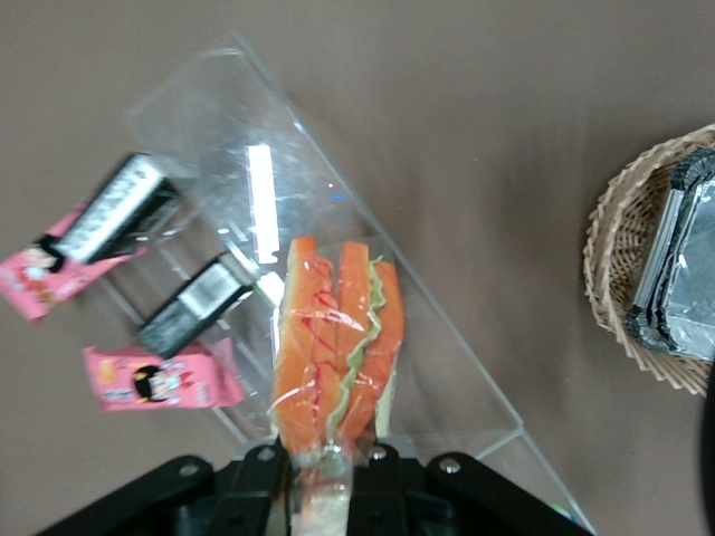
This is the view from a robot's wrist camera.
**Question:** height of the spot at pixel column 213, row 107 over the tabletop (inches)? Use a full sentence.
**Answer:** The spot at pixel column 213, row 107 is 5.9 in above the tabletop.

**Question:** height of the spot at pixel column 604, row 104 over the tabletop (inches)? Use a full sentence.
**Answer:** The spot at pixel column 604, row 104 is 0.0 in above the tabletop.

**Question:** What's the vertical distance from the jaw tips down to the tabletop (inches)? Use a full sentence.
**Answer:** To bring its tips level with the tabletop, the hand must descend 10.0 in.

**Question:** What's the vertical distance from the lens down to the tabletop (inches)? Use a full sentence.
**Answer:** The lens's height over the tabletop is 15.6 in.

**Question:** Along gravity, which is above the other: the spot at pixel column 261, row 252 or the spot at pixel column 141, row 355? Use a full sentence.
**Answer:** The one that's higher is the spot at pixel column 261, row 252.

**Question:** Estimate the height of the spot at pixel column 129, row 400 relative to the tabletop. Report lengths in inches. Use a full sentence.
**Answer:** Relative to the tabletop, the height of the spot at pixel column 129, row 400 is 2.7 in.

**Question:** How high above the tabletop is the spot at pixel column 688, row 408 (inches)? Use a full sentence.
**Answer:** The spot at pixel column 688, row 408 is 0.0 in above the tabletop.

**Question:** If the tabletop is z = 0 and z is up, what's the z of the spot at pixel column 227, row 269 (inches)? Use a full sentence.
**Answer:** The spot at pixel column 227, row 269 is 5.6 in above the tabletop.

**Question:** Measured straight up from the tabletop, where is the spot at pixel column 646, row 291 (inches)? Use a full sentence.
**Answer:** Measured up from the tabletop, the spot at pixel column 646, row 291 is at 2.8 in.

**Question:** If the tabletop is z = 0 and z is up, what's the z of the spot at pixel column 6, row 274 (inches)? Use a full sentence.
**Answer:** Relative to the tabletop, the height of the spot at pixel column 6, row 274 is 2.8 in.

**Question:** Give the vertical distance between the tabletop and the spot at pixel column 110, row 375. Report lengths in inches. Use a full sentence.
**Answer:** The spot at pixel column 110, row 375 is 2.7 in above the tabletop.

